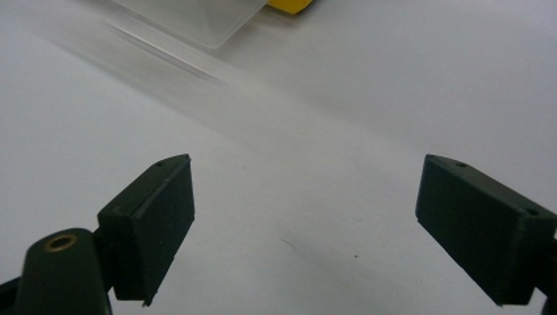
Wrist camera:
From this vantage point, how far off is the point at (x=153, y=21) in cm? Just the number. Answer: 23.9
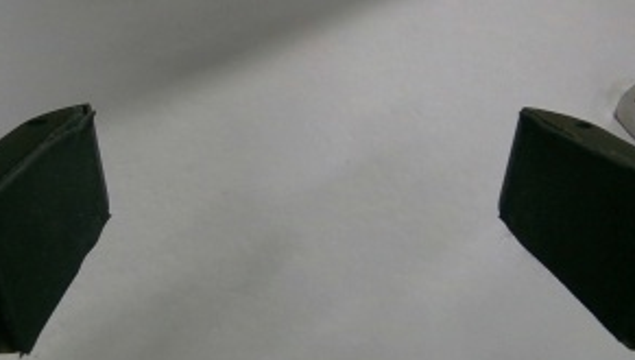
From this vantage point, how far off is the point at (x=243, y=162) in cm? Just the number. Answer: 16.2
